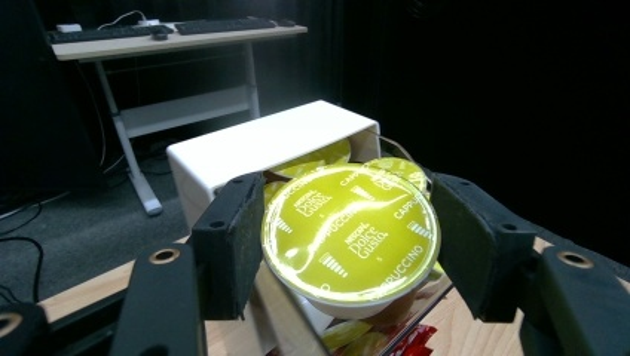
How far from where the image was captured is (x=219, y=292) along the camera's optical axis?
0.073m

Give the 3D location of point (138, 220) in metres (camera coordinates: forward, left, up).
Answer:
(1.443, 0.793, -0.189)

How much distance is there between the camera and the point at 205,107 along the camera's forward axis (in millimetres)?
1775

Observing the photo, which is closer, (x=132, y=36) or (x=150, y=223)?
(x=132, y=36)

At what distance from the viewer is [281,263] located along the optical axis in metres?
0.084

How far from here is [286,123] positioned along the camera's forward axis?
0.788 ft

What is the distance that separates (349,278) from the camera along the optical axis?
0.261 feet

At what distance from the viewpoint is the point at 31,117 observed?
121.8 cm

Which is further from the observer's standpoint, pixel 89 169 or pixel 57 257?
pixel 89 169

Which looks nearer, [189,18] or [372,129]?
[372,129]

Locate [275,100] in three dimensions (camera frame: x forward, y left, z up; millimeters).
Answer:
(2017, 248, 490)

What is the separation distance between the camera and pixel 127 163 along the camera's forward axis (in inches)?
68.30

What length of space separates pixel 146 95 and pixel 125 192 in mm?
508

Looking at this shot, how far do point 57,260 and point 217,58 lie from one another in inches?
46.50

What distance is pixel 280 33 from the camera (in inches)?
59.67

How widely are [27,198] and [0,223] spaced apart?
17.6 cm

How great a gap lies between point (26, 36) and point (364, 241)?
57.64 inches
